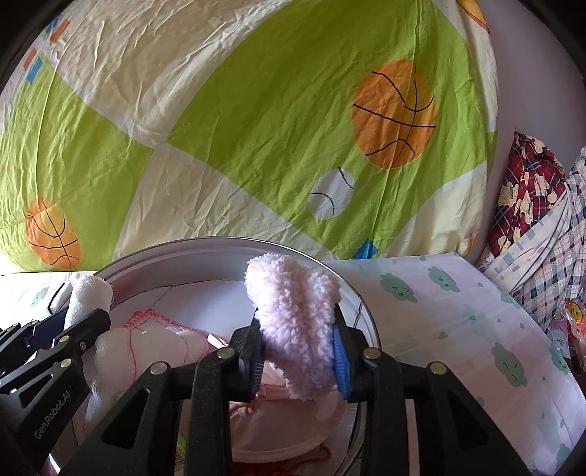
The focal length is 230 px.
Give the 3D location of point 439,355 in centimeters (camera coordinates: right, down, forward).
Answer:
(14.3, 10.3, 17.3)

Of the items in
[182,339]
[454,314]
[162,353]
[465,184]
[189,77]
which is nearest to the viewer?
[162,353]

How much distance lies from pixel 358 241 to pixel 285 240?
109 millimetres

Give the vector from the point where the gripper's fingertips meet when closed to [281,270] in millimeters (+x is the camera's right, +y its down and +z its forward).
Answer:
(-8, -27, -14)

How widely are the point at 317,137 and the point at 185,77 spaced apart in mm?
172

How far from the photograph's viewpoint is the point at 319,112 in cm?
23.0

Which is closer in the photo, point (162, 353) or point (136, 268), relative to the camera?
point (162, 353)

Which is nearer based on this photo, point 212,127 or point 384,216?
point 212,127

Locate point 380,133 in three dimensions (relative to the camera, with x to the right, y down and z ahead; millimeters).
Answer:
(109, -153, 245)

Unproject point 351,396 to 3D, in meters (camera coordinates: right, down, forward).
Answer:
(0.019, 0.050, 0.064)

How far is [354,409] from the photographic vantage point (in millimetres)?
128

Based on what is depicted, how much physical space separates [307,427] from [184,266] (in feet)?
0.702

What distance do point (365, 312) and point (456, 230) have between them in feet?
0.946

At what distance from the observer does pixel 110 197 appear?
21.3 cm

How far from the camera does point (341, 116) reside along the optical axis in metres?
0.234

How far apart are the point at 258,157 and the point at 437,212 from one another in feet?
0.948

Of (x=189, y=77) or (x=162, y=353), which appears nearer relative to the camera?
(x=162, y=353)

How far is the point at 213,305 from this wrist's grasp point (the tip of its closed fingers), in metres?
0.135

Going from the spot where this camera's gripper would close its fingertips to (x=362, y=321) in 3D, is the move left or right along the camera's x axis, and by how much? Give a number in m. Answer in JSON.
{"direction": "right", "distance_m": 0.046}

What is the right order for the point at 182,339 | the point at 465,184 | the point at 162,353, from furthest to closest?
1. the point at 465,184
2. the point at 182,339
3. the point at 162,353

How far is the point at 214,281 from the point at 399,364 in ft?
0.777

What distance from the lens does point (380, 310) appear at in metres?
0.236

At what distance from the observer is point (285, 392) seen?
109 millimetres

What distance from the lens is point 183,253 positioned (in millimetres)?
235

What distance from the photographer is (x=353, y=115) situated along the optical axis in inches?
9.18

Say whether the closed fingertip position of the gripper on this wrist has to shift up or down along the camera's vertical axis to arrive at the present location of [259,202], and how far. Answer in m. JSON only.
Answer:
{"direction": "up", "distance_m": 0.100}

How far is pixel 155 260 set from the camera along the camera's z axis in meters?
0.220
